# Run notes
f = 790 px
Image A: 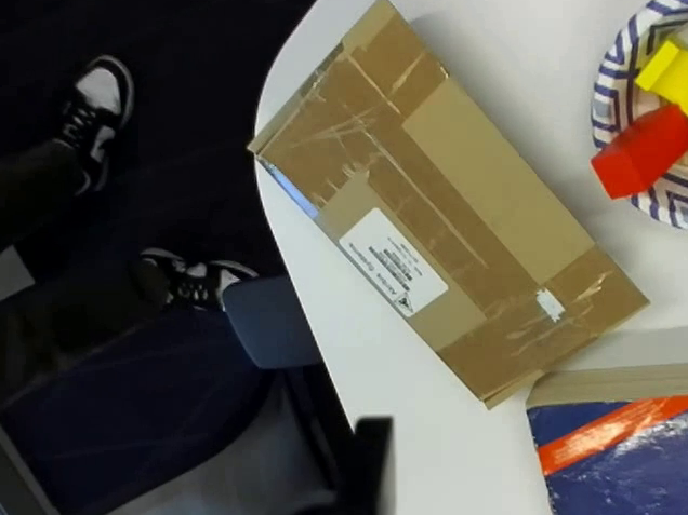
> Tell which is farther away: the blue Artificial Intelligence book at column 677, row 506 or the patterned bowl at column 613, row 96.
The blue Artificial Intelligence book
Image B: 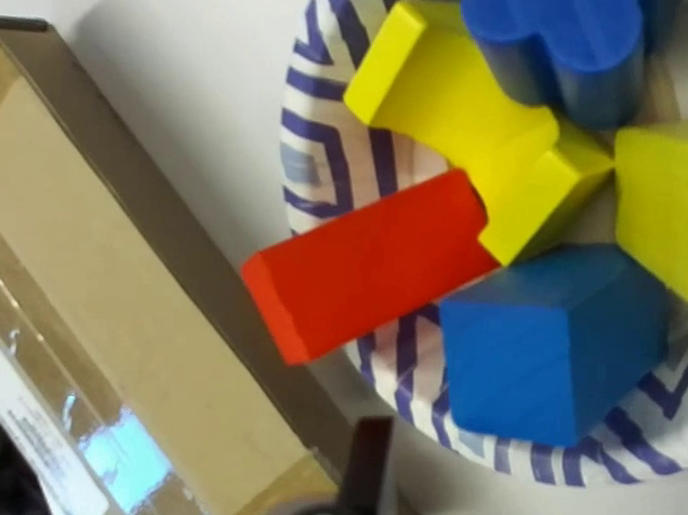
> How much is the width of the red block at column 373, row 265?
~2.8 centimetres
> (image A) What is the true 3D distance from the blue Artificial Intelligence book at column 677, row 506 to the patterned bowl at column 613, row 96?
~31.7 centimetres
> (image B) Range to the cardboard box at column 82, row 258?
~23.5 centimetres
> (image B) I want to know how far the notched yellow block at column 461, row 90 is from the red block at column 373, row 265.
~4.7 centimetres
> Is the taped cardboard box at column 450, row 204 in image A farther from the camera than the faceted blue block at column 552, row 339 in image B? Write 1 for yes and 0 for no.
1
